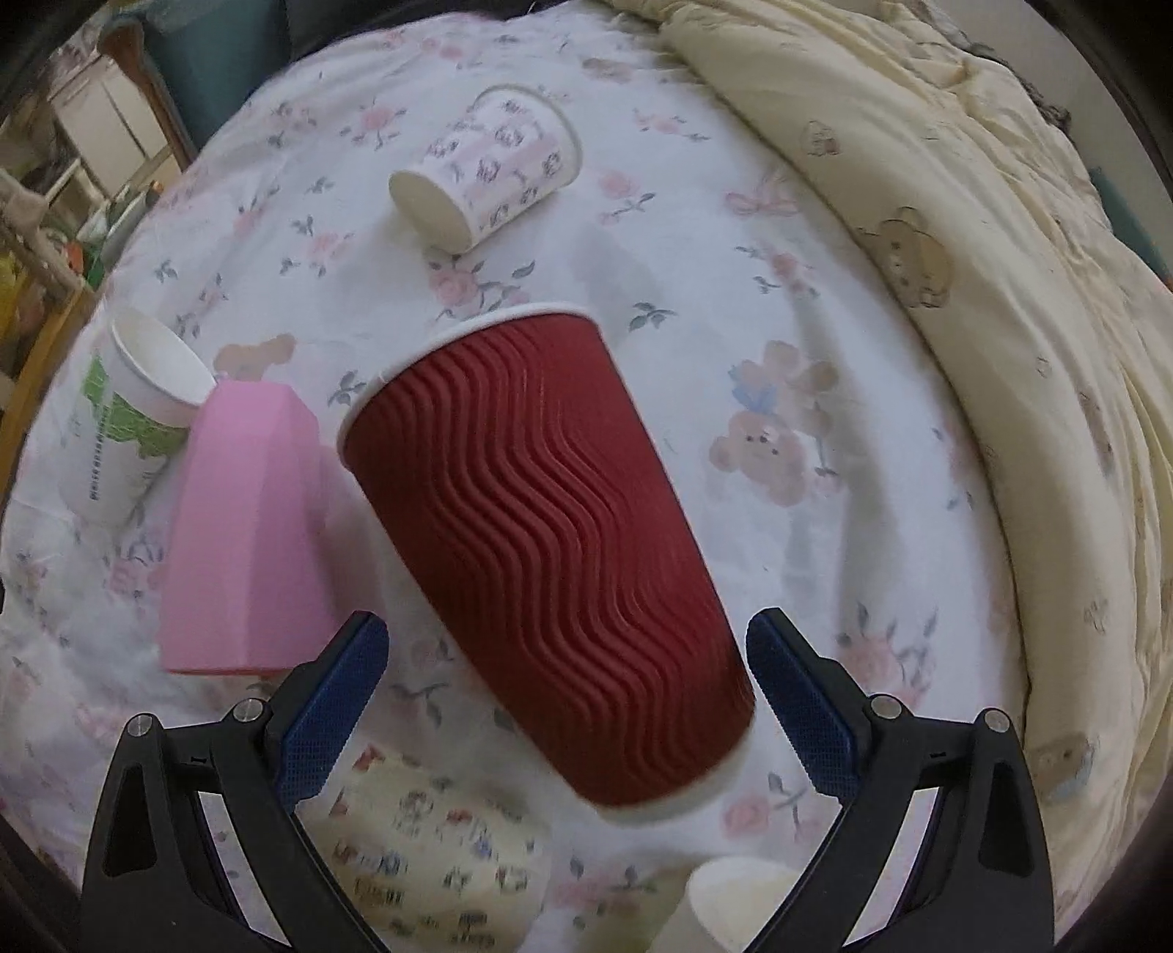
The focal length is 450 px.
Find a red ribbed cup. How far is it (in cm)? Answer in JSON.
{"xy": [556, 528], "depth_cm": 9.3}
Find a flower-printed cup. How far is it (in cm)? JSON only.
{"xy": [439, 858], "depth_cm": 8.0}
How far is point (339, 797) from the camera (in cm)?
8.9
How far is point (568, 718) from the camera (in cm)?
9.4
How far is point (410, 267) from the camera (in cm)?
18.9
